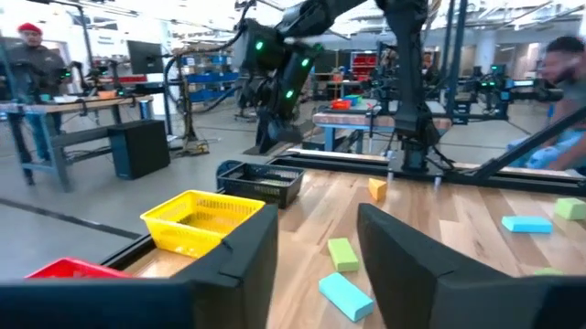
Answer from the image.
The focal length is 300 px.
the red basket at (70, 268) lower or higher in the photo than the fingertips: lower
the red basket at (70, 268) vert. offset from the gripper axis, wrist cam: 159 millimeters down
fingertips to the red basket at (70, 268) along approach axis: 167 millimeters
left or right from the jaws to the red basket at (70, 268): left
